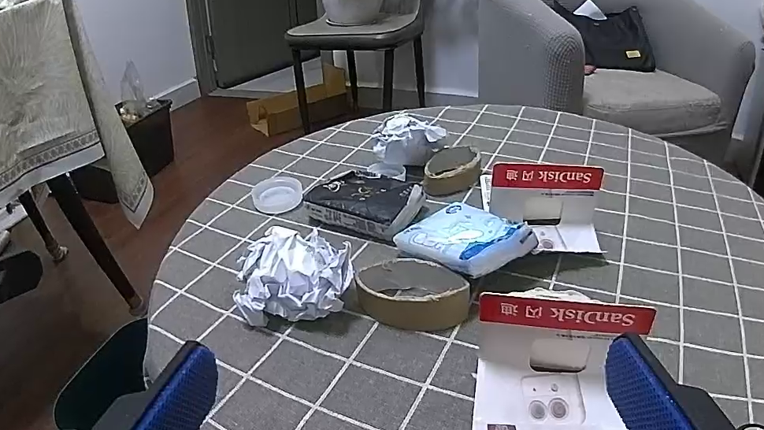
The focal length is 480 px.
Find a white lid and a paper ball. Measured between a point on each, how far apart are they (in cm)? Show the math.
White lid: at (277, 194), depth ~ 38.1 cm
Paper ball: at (297, 274), depth ~ 24.6 cm
Difference in the image plane ~ 6.5 cm
Depth difference = 38.1 - 24.6 = 13.5 cm
Straight-line distance = sqrt(difference in the image plane**2 + depth difference**2) = sqrt(6.5**2 + 13.5**2) = 15.0 cm
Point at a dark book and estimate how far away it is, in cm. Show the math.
Pixel: (364, 203)
Edges: (307, 189), (416, 217)
Size in pixels = sqrt((416 - 307)**2 + (217 - 189)**2) = 113 px
Actual size ~ 8.2 cm
Depth = focal length * actual size / size in pixels = 480 * 8.2 / 113 = 34.8 cm
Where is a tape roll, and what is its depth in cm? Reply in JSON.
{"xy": [411, 294], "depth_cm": 24.8}
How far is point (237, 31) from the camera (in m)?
2.491
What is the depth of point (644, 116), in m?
1.057
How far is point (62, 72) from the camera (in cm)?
59.5
